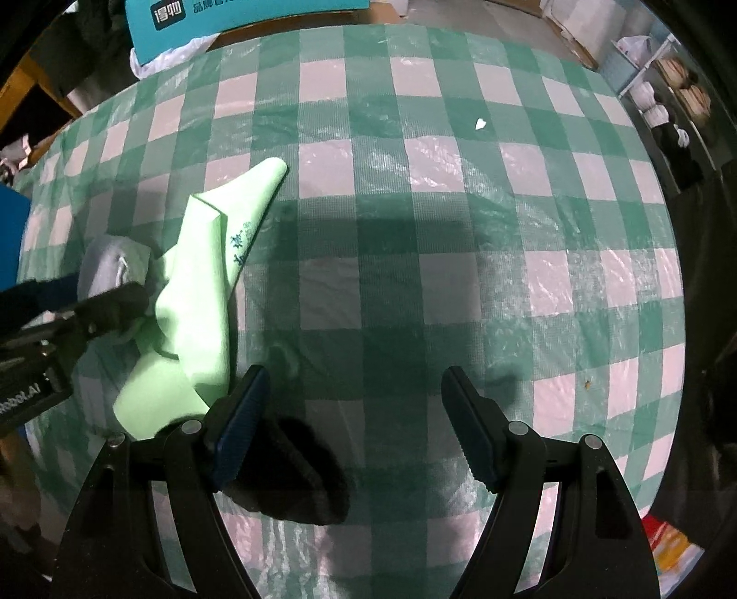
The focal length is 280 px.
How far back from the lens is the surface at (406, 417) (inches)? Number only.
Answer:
4.9
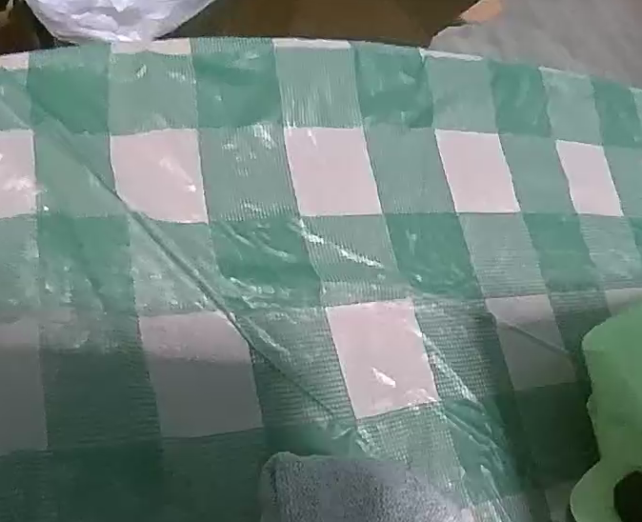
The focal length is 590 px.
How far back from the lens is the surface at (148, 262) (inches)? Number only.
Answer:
6.5
